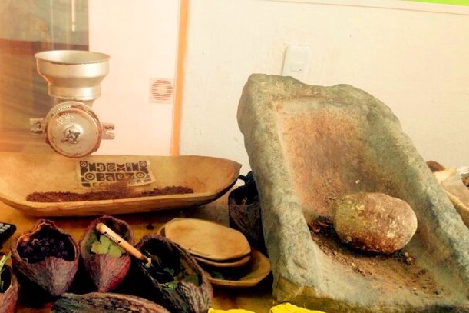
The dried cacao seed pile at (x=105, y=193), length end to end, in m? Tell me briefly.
close to 0.259 meters

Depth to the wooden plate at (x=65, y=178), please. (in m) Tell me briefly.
Approximately 1.177 meters.

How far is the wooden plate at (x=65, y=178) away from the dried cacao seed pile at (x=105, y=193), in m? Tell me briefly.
Around 0.075 meters.

